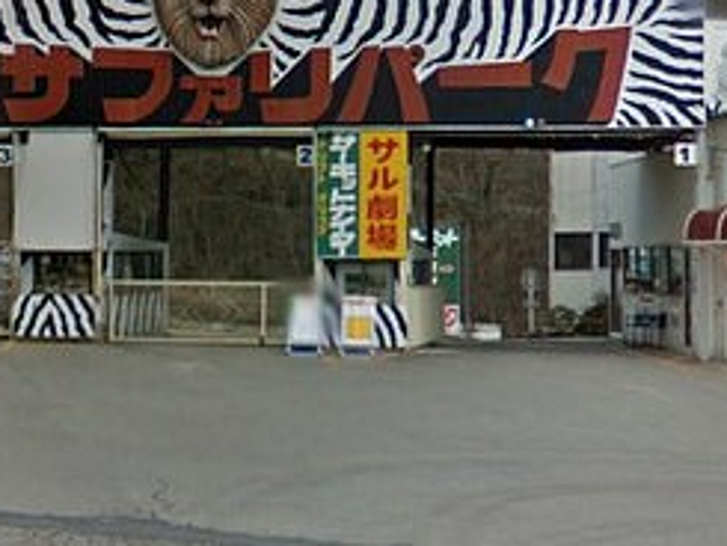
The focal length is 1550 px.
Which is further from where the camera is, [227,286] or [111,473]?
[227,286]

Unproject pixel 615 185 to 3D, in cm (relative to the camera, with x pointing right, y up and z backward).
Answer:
(657, 228, -3994)

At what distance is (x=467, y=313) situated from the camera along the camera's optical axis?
51.8 meters

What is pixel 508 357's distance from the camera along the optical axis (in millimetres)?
26981

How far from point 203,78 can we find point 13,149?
3.80 metres

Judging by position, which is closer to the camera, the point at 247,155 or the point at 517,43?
the point at 517,43

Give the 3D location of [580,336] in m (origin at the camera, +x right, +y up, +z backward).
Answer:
(6.04, -1.78, -42.99)

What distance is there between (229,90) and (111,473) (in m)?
15.2

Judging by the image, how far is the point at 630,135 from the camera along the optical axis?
1117 inches

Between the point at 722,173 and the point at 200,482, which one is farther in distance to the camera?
the point at 722,173

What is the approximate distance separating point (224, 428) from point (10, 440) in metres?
2.34

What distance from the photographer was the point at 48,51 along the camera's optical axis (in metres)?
28.8

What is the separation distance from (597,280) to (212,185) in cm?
1322

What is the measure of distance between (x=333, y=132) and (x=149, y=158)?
2057cm

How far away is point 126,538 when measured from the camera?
36.1ft

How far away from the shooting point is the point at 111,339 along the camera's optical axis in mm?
28245

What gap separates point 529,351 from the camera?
2993 centimetres

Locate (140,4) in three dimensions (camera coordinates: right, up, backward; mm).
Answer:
(-4050, 4904, -28407)

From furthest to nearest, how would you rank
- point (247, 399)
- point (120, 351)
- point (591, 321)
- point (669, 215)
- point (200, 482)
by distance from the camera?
point (591, 321) → point (669, 215) → point (120, 351) → point (247, 399) → point (200, 482)

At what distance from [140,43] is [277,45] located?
8.25 ft

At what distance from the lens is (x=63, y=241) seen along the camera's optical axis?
2845cm

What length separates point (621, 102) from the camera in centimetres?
2726

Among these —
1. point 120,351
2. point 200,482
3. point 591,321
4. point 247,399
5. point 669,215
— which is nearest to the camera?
point 200,482
